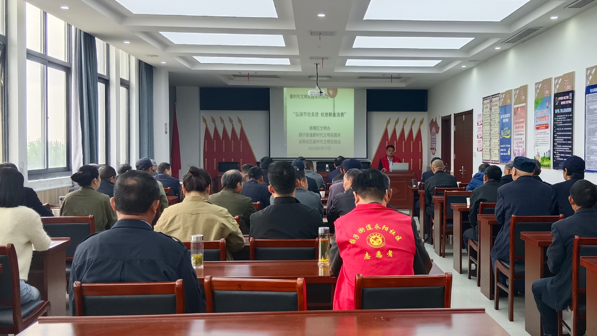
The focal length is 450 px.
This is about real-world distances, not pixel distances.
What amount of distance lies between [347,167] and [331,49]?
2.73 m

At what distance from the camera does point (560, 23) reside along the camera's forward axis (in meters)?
5.71

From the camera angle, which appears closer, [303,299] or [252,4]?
[303,299]

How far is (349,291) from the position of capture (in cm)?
189

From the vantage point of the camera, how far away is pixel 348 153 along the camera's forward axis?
1162cm

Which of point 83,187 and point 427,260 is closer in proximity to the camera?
point 427,260

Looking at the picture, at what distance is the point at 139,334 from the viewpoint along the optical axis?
1.29 m

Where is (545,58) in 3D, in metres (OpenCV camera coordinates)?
(3.34, -1.48, 6.11)

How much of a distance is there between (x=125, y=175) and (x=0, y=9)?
14.5 feet

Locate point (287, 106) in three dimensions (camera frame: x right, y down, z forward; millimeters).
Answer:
(-275, -1564, 11508)

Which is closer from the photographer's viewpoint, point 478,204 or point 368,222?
point 368,222

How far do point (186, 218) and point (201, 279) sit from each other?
80 centimetres

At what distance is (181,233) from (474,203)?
285 centimetres

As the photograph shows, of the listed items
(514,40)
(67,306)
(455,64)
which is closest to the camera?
(67,306)

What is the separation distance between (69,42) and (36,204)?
346cm

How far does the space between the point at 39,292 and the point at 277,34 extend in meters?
4.64

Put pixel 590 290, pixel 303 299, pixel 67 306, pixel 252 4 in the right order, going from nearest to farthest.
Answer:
pixel 303 299 → pixel 590 290 → pixel 67 306 → pixel 252 4

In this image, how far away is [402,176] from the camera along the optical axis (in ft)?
32.3

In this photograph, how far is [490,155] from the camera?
26.1 ft

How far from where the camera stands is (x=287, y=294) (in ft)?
5.17

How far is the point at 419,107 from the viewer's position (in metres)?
12.0

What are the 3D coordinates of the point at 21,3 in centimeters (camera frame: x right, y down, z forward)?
(-311, -185, 508)

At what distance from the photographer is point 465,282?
14.9 feet
